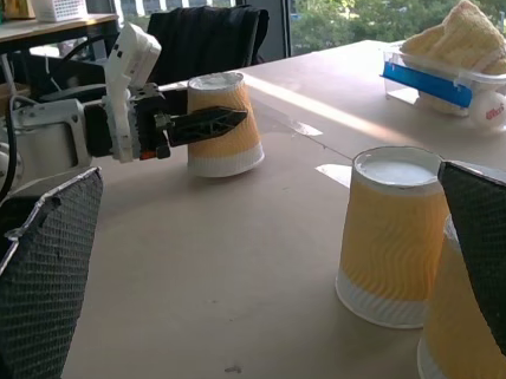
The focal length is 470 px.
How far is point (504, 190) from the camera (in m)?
0.08
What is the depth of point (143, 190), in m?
0.44
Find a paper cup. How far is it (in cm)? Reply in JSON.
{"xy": [397, 210], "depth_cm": 24.7}
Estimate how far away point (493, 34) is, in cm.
47.8
